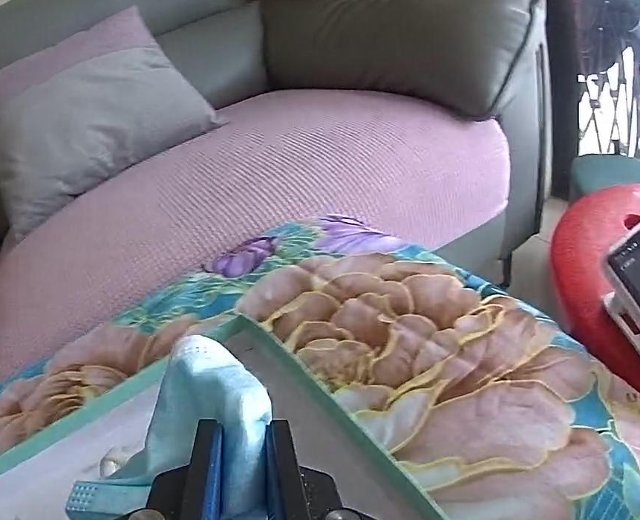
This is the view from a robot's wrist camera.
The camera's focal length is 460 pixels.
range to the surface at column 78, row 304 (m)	0.431
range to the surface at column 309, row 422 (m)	0.244
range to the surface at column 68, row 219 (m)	0.603
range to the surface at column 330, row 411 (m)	0.231
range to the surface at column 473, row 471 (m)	0.193
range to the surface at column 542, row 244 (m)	0.917
